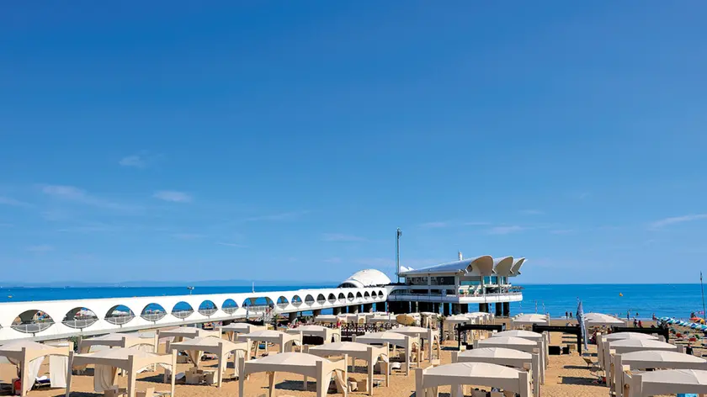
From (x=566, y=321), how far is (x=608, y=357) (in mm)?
37824

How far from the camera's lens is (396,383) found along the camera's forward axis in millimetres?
21891

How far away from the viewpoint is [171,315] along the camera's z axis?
40906 mm

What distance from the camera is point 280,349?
24.1 metres

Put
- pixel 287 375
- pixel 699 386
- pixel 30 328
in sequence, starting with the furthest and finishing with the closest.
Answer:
pixel 30 328
pixel 287 375
pixel 699 386

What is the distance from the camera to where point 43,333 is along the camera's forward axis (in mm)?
30609

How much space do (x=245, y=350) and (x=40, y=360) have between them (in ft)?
23.9

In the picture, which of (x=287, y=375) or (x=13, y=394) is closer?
(x=13, y=394)

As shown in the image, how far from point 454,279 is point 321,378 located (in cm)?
5707

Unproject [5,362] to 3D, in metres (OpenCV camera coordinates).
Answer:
(-12.66, 5.96, 20.72)

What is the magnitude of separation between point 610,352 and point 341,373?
34.2 ft

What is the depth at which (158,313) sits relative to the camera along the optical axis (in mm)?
40156

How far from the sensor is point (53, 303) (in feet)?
108

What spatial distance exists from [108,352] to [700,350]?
34.2 m

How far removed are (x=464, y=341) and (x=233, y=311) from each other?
1990 cm

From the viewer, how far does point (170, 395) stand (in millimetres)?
18531

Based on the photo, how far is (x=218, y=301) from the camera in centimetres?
4862

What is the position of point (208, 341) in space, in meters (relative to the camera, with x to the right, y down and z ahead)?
(-5.63, 5.53, 22.09)

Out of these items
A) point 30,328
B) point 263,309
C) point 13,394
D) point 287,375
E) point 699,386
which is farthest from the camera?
point 263,309

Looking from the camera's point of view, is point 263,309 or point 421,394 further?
point 263,309

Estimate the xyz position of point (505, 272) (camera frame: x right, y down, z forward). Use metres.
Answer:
(20.02, 9.71, 75.06)

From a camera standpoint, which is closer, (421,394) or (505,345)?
(421,394)

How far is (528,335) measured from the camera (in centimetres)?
2605
